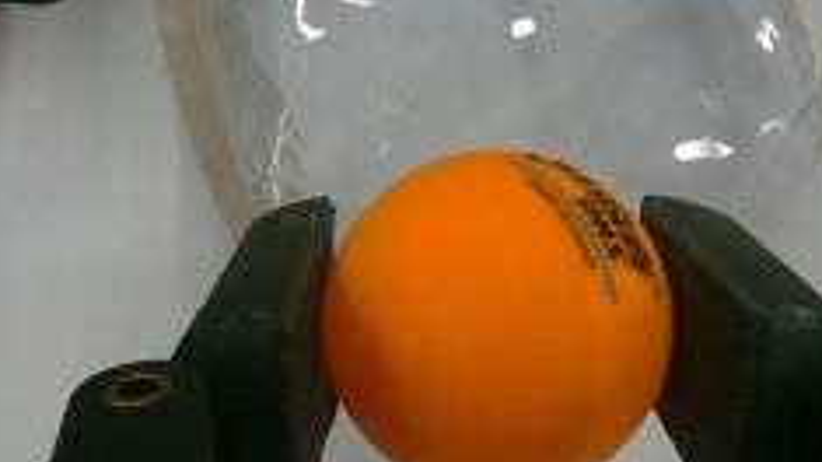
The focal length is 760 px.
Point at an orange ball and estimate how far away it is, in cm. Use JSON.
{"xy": [498, 323], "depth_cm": 8.2}
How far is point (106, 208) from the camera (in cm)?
31.4
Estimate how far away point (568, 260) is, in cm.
8.4
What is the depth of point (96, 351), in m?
0.292
